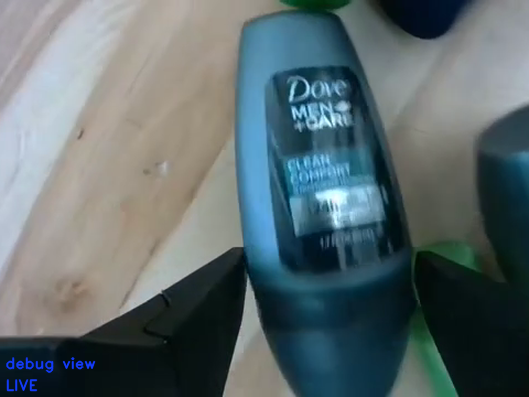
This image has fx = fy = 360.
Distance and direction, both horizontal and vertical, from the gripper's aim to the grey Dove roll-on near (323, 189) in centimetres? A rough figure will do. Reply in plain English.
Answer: Needs 0 cm to the left and 3 cm up to point at the grey Dove roll-on near (323, 189).
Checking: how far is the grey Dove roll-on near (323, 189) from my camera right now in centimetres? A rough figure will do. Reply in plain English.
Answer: The grey Dove roll-on near (323, 189) sits about 9 cm away.
